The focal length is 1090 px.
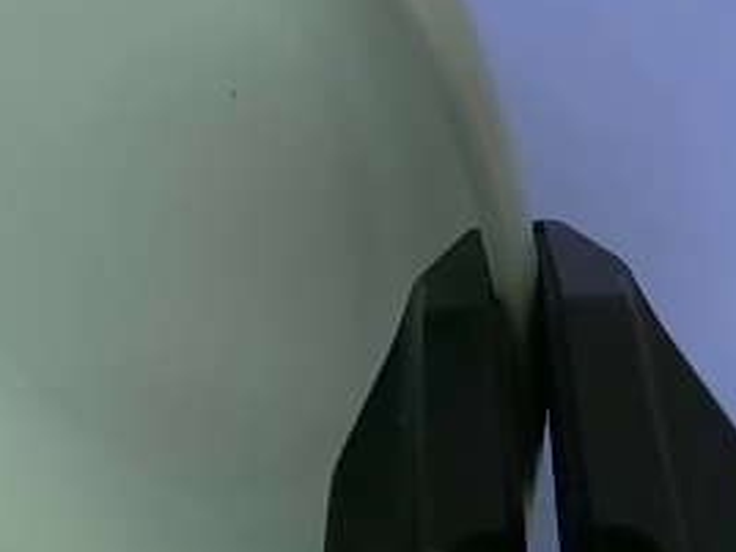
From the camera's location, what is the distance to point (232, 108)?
15.8cm

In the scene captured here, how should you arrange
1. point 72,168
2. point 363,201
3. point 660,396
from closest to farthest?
point 660,396 < point 363,201 < point 72,168

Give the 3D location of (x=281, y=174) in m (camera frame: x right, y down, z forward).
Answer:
(-0.012, -0.015, 0.159)

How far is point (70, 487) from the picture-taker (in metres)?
0.20

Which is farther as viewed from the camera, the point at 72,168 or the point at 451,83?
the point at 72,168

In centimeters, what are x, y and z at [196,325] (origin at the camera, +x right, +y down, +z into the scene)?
(-2.8, 0.8, 18.3)

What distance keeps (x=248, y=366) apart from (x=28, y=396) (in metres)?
0.05

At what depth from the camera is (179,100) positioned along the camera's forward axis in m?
0.16

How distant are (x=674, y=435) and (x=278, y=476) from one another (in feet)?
0.33

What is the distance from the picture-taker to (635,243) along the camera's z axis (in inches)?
8.77

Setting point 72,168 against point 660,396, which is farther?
point 72,168

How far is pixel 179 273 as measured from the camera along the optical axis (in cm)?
18.0

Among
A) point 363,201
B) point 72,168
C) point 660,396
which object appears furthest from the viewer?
point 72,168

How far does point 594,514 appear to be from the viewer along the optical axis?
8.4 centimetres

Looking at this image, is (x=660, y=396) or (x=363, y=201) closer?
(x=660, y=396)

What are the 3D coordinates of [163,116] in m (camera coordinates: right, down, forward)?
(-0.031, -0.025, 0.167)

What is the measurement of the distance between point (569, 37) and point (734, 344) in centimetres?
7.9

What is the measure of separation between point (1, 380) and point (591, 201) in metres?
0.12

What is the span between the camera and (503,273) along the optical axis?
0.11m

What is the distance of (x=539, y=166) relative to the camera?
9.36 inches

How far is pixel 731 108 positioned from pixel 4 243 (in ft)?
0.47

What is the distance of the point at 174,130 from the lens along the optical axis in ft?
0.55
